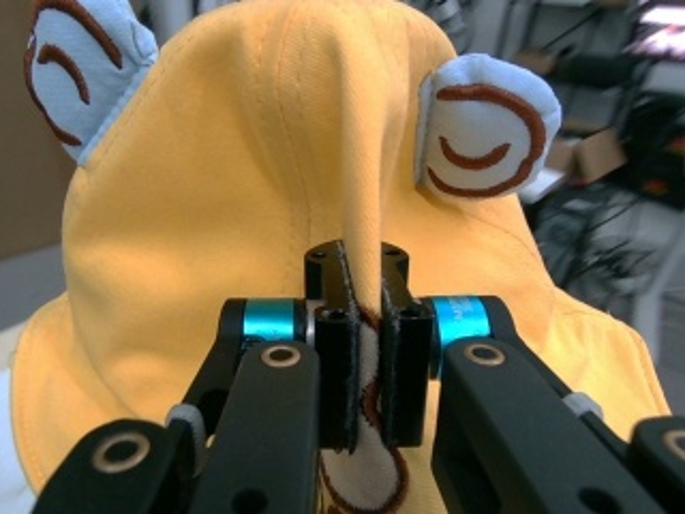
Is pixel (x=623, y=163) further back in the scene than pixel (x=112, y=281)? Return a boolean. true
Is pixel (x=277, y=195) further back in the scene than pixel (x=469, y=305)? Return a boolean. true
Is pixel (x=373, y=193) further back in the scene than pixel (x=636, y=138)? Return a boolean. false
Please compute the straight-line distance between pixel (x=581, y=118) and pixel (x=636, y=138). Just about 0.491 metres.
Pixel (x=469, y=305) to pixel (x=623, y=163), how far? Close to 2.879 metres.
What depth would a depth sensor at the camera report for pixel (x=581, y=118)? I'd estimate 2.891 metres.
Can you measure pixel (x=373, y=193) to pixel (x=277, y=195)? It's about 0.055 metres.
